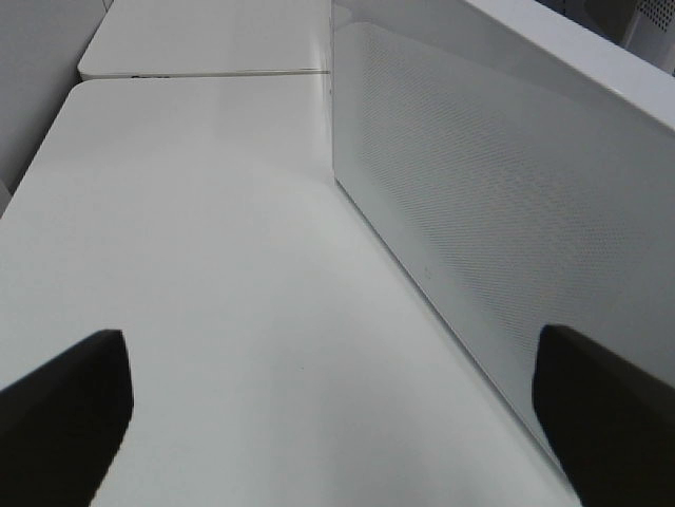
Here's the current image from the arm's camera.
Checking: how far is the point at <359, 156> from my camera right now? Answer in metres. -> 0.42
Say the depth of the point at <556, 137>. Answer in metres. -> 0.22
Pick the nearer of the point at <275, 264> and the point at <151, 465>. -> point at <151, 465>
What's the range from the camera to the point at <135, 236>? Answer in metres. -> 0.44
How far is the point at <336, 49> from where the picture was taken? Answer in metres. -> 0.38
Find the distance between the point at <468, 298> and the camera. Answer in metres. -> 0.33
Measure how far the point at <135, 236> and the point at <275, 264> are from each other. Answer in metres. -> 0.13
